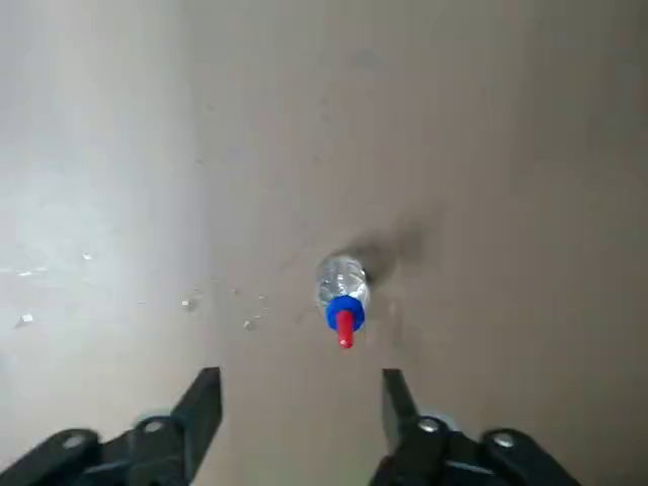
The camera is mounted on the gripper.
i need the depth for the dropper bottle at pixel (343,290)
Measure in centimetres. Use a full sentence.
The depth of the dropper bottle at pixel (343,290) is 37.7 centimetres.

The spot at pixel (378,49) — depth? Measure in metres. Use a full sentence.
The camera sees the spot at pixel (378,49) at a depth of 0.392 metres.

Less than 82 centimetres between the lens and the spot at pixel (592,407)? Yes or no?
Yes.

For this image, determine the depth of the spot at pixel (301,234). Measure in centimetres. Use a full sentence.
Seen from the camera, the spot at pixel (301,234) lies at a depth of 44.5 centimetres.

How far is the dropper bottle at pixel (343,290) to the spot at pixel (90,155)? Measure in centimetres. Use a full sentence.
The actual distance between the dropper bottle at pixel (343,290) and the spot at pixel (90,155) is close to 30.0 centimetres.

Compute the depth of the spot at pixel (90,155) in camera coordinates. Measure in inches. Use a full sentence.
The estimated depth of the spot at pixel (90,155) from the camera is 16.1 inches.

